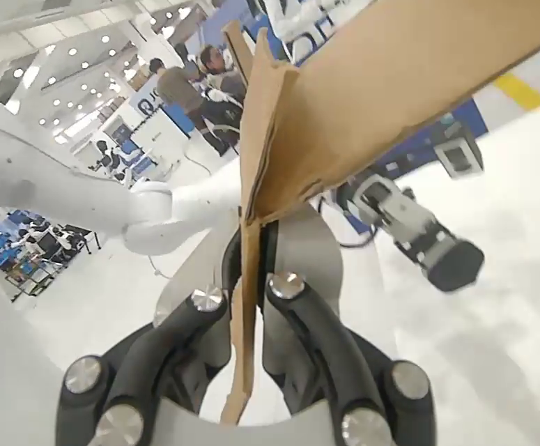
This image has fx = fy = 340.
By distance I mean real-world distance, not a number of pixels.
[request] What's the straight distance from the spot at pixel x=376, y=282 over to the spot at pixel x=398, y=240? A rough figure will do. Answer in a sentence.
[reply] The distance is about 19 cm.
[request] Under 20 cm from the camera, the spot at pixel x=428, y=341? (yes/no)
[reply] no
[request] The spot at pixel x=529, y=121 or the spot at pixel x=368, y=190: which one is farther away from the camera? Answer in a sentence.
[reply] The farther one is the spot at pixel x=529, y=121.
